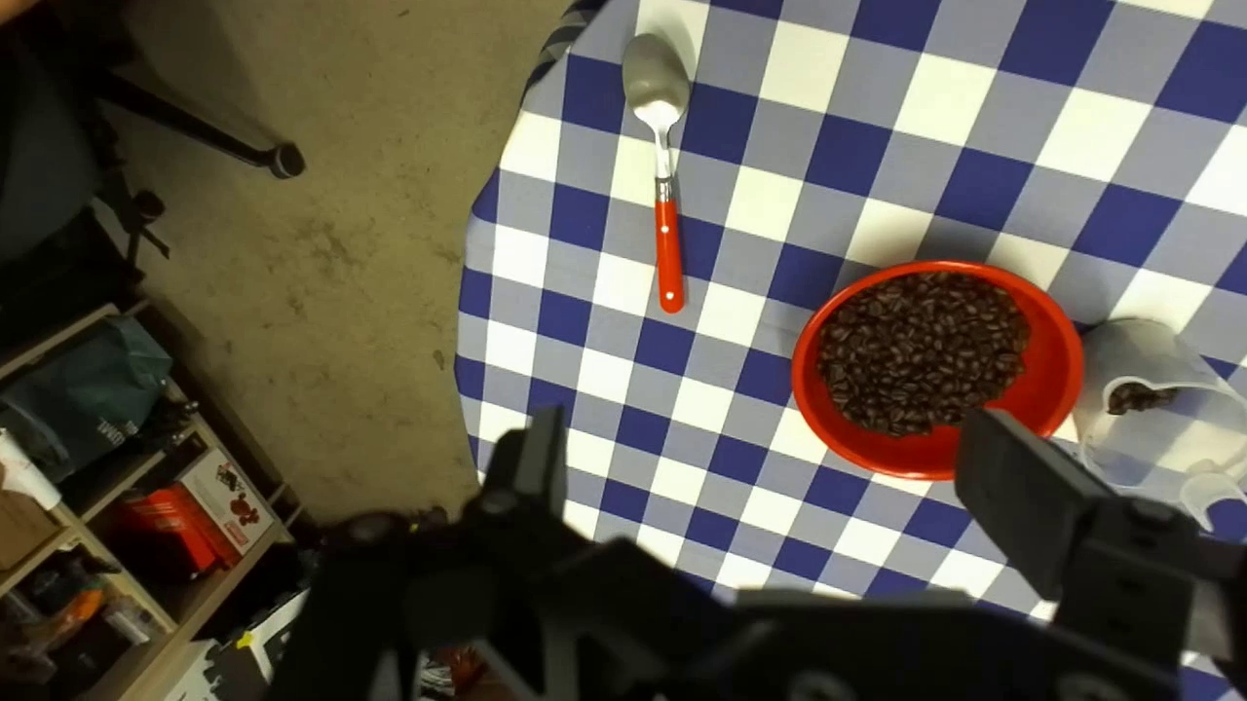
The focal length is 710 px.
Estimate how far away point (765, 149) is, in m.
0.448
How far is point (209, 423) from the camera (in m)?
1.970
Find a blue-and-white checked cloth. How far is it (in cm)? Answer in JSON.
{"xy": [1006, 132], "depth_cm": 40.6}
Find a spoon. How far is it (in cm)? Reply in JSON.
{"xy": [656, 79], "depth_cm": 42.0}
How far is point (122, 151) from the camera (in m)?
1.520
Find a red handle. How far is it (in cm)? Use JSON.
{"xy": [664, 207], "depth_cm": 47.5}
